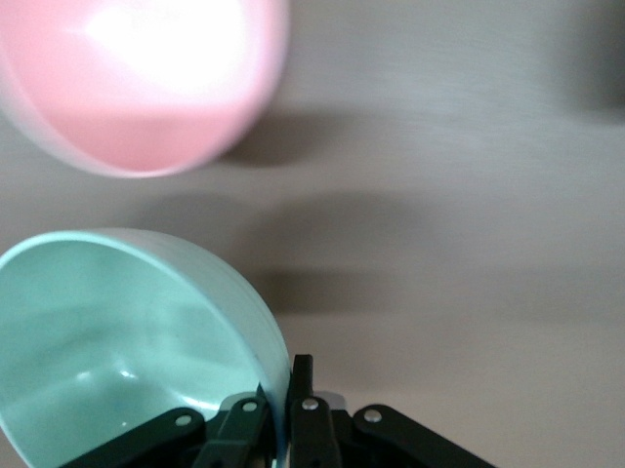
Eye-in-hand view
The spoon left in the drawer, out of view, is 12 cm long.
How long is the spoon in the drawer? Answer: The spoon in the drawer is 12 cm long.
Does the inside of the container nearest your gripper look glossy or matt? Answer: Glossy, with bright reflections
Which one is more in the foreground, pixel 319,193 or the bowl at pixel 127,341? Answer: The bowl at pixel 127,341.
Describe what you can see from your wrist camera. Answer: A pale blue-green cup or bowl is at the lower left, with your black gripper fingers at its rim. A pink one is above it at the top left, partly out of view. Both are over a plain greyish surface with soft shadows.
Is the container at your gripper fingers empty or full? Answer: It looks empty.
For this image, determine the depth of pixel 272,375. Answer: 12.5 cm.
